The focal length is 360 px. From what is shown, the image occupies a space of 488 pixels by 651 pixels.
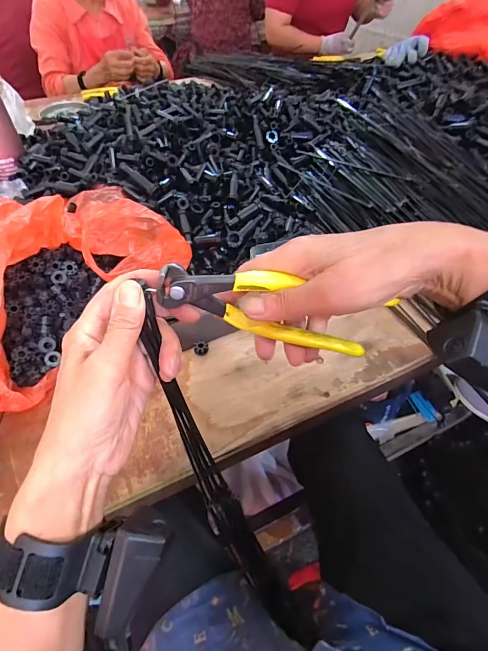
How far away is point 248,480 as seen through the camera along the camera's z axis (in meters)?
1.013

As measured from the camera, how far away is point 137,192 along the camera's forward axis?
1.866 feet

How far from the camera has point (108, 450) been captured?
22.0cm

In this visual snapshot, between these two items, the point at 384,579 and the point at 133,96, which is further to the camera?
the point at 133,96

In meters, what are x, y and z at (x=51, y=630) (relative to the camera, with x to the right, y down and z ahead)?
(-0.108, 0.171, 0.203)

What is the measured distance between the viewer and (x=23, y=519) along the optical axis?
20.3cm

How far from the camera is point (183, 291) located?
9.64 inches

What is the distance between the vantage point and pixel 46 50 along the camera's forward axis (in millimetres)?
1252

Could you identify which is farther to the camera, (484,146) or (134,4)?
(134,4)

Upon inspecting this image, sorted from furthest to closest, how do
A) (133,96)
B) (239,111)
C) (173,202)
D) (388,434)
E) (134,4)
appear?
(134,4)
(388,434)
(239,111)
(133,96)
(173,202)

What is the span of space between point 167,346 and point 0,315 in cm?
25.3

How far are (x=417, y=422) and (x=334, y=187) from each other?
697 millimetres

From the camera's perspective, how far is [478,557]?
827 mm

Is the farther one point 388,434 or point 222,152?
point 388,434

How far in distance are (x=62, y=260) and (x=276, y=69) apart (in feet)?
2.961

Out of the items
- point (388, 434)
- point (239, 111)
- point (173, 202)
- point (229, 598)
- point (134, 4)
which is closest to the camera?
point (229, 598)

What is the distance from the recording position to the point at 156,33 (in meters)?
2.262

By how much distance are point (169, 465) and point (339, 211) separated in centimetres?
51.6

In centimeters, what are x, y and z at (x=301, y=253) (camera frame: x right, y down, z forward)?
(3.7, -4.6, 23.1)

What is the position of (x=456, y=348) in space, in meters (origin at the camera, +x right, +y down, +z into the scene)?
(0.122, 0.013, 0.207)

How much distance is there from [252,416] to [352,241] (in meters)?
0.259

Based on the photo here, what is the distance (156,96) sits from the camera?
712 millimetres

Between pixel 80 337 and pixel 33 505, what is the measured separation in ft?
0.324
